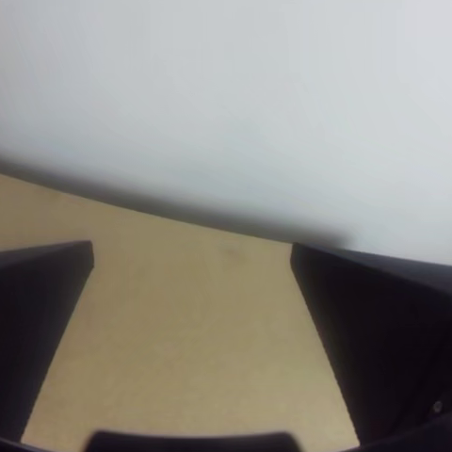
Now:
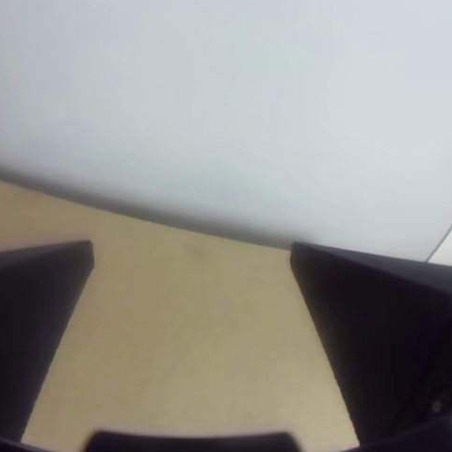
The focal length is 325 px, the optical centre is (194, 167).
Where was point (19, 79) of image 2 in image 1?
[29, 68]
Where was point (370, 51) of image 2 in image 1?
[413, 37]
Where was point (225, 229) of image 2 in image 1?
[254, 225]
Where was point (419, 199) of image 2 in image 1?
out of view
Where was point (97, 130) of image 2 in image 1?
[116, 121]
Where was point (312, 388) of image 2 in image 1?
hidden
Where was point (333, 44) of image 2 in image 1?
[375, 28]
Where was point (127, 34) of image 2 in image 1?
[147, 15]
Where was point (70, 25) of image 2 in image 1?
[83, 8]
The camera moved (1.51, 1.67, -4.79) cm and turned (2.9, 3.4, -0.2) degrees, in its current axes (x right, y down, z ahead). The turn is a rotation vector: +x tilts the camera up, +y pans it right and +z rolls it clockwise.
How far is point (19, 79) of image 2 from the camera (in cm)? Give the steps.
Same point in image 1: (29, 68)
Lens distortion: too large to triangulate
Estimated depth ≈ 52.9 cm
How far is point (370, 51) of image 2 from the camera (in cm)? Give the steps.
Same point in image 1: (413, 37)
Lens distortion: too large to triangulate
Estimated depth ≈ 43.9 cm
